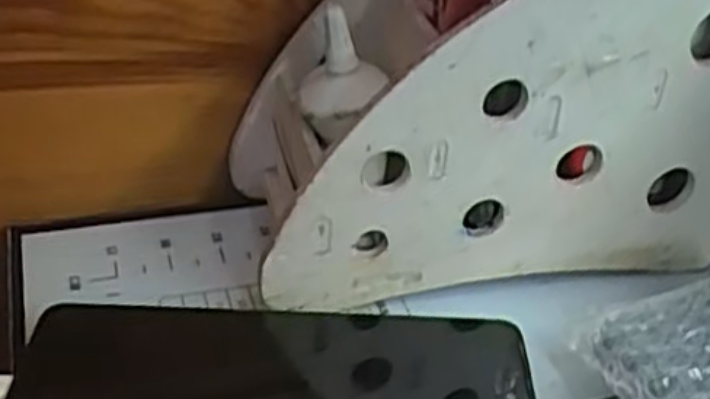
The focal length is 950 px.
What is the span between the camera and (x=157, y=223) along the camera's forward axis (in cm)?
37.3

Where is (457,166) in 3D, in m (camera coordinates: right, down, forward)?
(0.035, -0.011, 0.319)

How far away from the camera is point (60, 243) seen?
367 millimetres

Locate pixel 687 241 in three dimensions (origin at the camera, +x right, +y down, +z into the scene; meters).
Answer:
(0.130, 0.016, 0.364)

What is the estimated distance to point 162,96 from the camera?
0.363m

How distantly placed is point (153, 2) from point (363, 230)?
10.8 centimetres

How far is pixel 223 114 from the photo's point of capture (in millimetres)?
371

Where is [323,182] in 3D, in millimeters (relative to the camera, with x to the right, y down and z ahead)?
(-10, -5, 309)

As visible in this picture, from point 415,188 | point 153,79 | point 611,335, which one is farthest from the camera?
point 153,79

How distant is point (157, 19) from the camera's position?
34.2 centimetres

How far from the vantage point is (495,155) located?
0.320 m

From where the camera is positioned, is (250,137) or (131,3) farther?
(250,137)

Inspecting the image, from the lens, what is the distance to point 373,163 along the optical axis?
0.309 m

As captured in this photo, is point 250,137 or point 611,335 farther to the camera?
point 250,137

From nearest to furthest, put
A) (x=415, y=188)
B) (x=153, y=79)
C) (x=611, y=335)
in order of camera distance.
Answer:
(x=611, y=335), (x=415, y=188), (x=153, y=79)

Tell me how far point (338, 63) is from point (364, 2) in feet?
0.151

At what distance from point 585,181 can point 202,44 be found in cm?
14.9

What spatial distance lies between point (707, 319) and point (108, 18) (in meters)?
0.222

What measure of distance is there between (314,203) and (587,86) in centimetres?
9.8

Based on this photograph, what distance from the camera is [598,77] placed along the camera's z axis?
12.21 inches

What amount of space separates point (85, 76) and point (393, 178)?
0.121m

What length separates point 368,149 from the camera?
0.997 feet

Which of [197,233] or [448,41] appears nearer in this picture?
[448,41]
